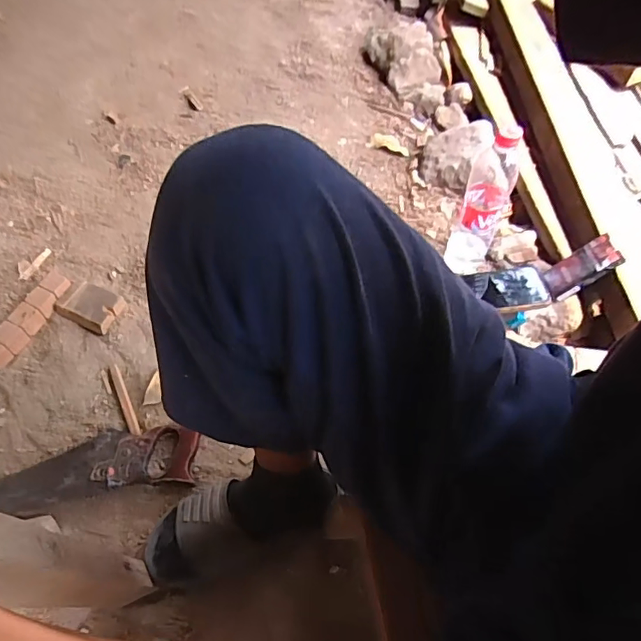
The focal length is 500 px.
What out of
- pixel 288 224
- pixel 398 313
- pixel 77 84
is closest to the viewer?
pixel 288 224

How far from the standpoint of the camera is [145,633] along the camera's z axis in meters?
0.518

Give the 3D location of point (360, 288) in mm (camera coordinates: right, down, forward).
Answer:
(20, -15, 290)

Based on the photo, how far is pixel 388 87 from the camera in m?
1.233

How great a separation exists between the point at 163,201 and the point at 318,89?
101.3 cm

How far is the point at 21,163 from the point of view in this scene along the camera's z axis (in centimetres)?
103.3

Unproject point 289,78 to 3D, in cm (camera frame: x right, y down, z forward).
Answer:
(-8.6, -52.3, 124.9)

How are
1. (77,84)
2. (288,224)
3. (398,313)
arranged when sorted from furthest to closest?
(77,84), (398,313), (288,224)

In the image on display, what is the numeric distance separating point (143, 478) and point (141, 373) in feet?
0.636

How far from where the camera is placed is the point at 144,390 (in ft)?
2.446

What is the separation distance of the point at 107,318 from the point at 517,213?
73.3 cm

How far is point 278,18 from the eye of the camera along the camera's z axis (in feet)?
4.631

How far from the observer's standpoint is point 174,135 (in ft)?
3.633

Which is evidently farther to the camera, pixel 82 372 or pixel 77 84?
pixel 77 84

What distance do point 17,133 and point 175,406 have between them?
991mm

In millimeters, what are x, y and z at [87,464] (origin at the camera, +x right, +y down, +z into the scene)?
(-327, 201, 631)

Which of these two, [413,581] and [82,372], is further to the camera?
[82,372]

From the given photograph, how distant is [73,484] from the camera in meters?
0.613

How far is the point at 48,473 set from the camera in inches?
24.04

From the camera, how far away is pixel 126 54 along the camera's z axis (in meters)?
1.307

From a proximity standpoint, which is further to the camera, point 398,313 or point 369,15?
point 369,15

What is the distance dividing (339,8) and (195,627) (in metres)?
1.458

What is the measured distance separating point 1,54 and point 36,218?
0.623 meters
